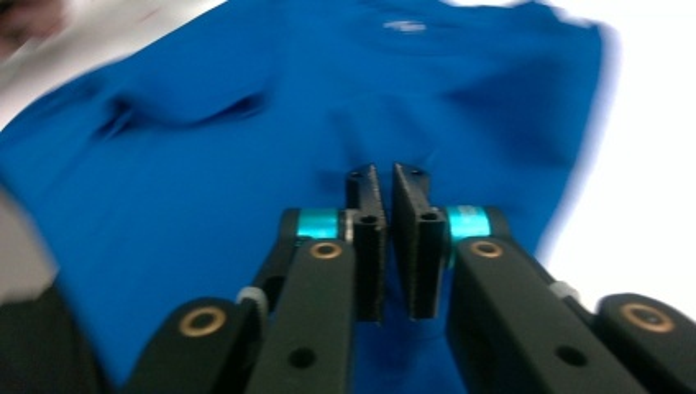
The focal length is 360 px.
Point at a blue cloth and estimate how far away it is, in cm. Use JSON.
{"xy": [209, 135], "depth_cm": 18.9}
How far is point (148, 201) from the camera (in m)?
0.171
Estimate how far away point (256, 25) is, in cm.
23.7
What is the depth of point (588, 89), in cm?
15.1
